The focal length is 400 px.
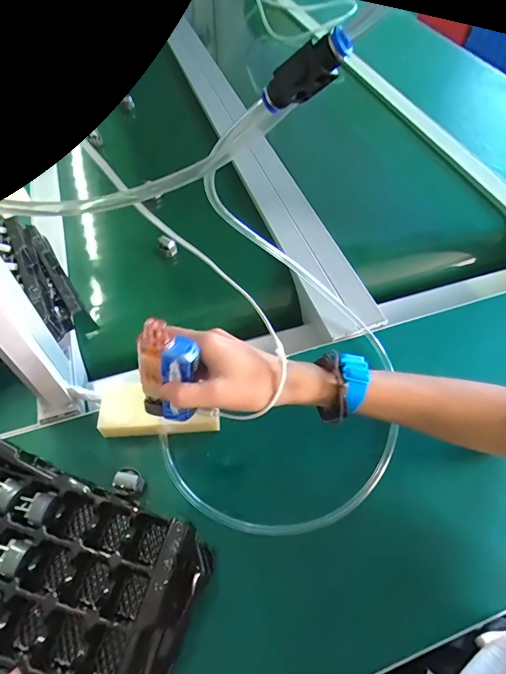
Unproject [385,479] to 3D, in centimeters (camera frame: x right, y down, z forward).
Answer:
(13.1, 14.1, 39.4)

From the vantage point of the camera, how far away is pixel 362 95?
911 millimetres

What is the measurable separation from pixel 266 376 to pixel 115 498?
0.191 meters

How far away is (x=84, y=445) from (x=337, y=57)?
39.5 centimetres

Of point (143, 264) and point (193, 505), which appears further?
point (143, 264)

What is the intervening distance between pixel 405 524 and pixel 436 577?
0.155ft

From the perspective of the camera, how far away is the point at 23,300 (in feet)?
1.159

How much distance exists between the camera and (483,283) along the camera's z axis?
23.05 inches

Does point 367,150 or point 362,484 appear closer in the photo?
point 362,484

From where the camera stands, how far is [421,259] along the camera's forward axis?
0.819 meters

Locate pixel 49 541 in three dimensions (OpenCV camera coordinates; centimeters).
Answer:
(-15.8, 15.9, 30.9)

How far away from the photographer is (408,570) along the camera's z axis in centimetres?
36.5

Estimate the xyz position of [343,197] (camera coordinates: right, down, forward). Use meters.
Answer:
(0.243, -0.374, 1.070)

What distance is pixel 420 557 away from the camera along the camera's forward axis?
0.367 m

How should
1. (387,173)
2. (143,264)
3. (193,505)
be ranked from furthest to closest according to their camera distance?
(387,173), (143,264), (193,505)

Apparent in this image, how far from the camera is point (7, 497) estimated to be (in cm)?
33.6

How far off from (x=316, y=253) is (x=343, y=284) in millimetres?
68

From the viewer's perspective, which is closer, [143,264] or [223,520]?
[223,520]

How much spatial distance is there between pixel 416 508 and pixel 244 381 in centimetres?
21.8

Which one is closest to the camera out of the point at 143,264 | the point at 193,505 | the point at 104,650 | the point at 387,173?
the point at 104,650

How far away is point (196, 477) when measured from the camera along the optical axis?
0.397 m

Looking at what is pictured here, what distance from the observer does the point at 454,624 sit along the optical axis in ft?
1.117

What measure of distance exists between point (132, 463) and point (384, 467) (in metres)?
0.251
